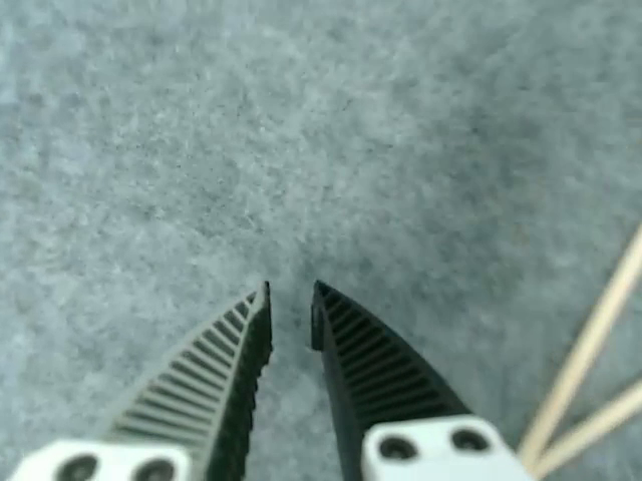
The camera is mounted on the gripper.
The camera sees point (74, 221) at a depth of 13 centimetres.
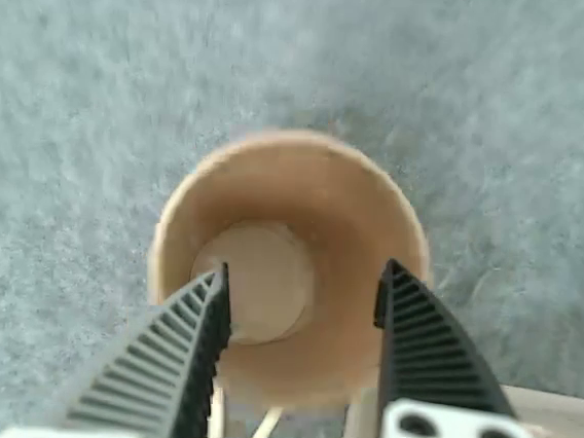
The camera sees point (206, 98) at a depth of 21 centimetres.
